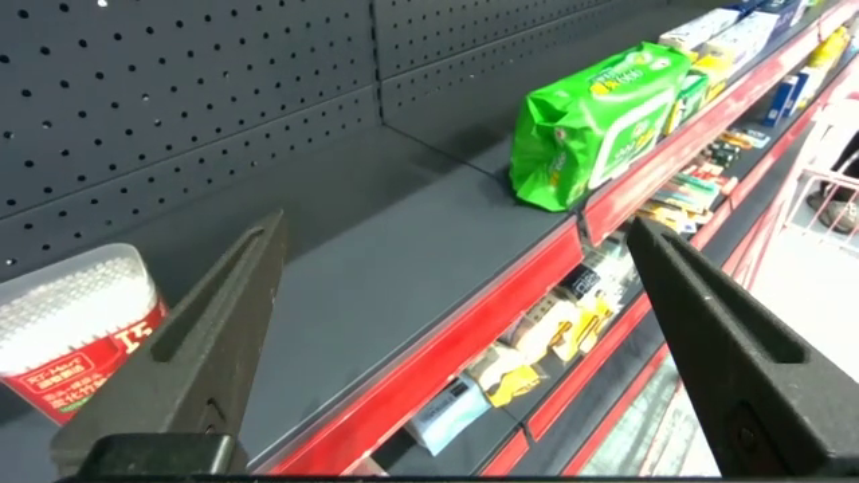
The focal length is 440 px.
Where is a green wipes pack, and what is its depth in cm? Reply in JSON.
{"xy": [596, 120], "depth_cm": 37.0}
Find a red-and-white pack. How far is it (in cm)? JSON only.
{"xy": [73, 328], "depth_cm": 26.5}
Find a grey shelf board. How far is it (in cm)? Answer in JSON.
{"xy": [388, 267], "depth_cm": 38.0}
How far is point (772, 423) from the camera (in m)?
0.08
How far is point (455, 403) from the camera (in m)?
0.69
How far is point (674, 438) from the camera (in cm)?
120.3
